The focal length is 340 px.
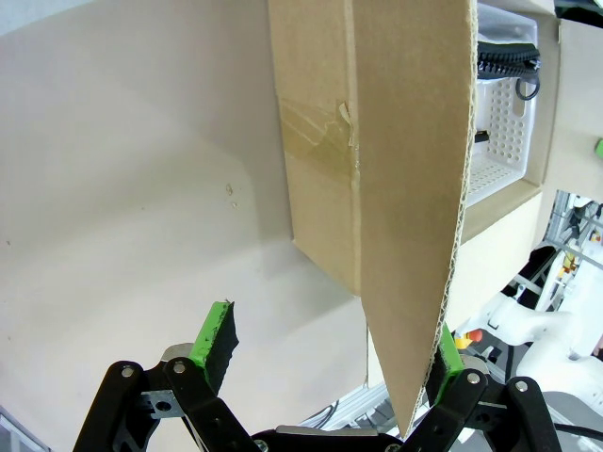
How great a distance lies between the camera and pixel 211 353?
109 mm

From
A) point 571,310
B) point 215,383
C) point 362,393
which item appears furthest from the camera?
point 571,310

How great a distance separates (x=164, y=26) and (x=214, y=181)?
130 millimetres

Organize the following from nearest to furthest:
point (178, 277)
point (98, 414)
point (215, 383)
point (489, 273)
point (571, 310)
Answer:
point (98, 414)
point (215, 383)
point (178, 277)
point (489, 273)
point (571, 310)

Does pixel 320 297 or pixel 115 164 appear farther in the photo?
pixel 320 297

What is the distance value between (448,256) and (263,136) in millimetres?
218

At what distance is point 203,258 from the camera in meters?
0.293

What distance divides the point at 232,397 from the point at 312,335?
0.425ft

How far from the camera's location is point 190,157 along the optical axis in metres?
0.253

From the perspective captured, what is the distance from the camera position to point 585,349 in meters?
1.142

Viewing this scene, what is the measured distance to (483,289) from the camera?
390mm

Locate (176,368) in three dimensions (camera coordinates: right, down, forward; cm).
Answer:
(-3.8, 4.2, 9.4)

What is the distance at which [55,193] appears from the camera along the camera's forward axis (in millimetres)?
201

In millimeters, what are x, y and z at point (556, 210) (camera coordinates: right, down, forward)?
(1174, -94, 1270)

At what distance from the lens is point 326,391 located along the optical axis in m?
0.504

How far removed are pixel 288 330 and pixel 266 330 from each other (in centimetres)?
3.3

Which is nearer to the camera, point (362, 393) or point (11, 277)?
point (11, 277)

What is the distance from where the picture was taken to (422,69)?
9.2cm

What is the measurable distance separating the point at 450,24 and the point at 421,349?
4.38 inches

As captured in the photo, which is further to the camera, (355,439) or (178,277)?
(178,277)

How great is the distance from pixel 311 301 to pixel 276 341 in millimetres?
63

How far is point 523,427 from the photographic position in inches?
2.71

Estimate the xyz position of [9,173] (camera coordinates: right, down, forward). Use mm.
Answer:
(-204, -40, 174)
